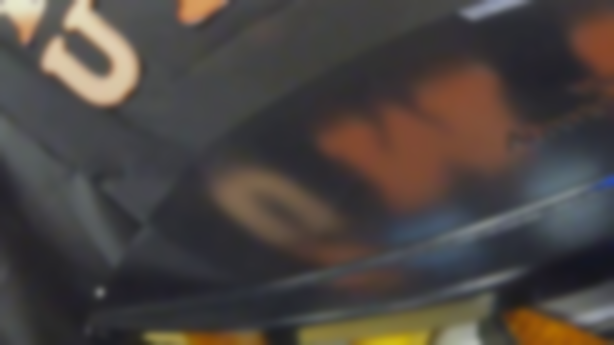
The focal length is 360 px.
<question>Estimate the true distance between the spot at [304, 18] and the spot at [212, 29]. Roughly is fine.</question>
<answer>Straight line: 20 cm.</answer>
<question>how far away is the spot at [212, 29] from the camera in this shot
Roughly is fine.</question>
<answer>Estimated at 65 cm.</answer>
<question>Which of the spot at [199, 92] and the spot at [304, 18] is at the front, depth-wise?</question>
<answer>The nearer one is the spot at [304, 18].</answer>
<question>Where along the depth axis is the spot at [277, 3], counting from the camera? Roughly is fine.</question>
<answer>It's 59 cm away.</answer>
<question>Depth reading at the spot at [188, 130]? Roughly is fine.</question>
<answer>It's roughly 86 cm from the lens.</answer>
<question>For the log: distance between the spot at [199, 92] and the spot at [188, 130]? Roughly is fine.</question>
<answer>~13 cm</answer>
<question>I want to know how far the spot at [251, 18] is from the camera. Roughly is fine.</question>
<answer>62 cm or so.</answer>
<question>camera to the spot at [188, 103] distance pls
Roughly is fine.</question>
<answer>Somewhere near 80 cm.</answer>
